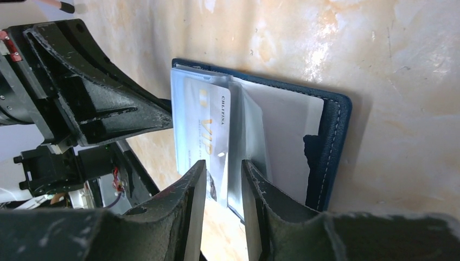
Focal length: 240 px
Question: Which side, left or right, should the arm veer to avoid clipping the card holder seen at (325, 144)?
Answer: left

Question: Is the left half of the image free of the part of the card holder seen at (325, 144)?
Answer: yes

